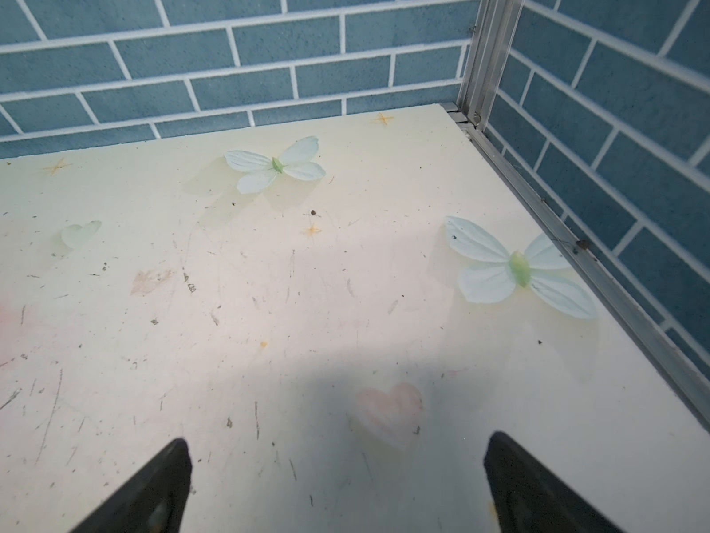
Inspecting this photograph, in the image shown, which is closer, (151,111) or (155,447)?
(155,447)

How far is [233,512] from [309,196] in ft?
0.74

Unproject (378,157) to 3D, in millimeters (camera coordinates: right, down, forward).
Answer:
(24, -107, 323)

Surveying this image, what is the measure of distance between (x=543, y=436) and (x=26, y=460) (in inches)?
10.70

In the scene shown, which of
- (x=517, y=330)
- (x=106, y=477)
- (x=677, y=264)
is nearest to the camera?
(x=106, y=477)

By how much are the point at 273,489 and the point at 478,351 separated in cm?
13.5

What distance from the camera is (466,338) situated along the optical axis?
193mm

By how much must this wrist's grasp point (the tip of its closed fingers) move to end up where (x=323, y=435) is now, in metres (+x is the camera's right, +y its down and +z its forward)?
(-0.009, 0.030, 0.063)

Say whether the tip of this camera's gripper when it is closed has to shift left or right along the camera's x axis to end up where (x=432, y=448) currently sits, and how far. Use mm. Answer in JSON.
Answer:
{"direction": "right", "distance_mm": 47}

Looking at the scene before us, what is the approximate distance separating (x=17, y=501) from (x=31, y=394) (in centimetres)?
5.6

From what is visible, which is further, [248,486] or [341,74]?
[341,74]

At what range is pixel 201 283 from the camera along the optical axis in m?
0.22

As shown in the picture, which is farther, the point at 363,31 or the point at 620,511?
the point at 363,31

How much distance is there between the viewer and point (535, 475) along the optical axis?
0.247 ft

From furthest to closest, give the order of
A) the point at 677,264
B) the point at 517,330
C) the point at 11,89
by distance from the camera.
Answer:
the point at 11,89 → the point at 677,264 → the point at 517,330

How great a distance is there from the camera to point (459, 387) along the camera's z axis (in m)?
0.17

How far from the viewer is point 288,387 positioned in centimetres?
17.0

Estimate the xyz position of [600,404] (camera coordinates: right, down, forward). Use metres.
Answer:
(0.132, 0.070, 0.169)

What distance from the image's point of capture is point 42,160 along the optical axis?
32.7 centimetres

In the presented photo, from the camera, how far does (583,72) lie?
0.29 metres

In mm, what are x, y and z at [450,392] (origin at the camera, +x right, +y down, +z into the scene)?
(53, 67, 171)

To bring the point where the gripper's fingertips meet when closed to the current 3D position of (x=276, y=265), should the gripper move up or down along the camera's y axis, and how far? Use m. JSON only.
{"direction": "up", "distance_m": 0.054}

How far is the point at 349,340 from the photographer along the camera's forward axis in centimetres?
19.0

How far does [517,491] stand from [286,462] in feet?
0.36

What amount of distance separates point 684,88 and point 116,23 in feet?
1.63

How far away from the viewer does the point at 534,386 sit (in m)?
0.17

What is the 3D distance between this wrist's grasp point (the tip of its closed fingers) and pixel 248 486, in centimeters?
8.1
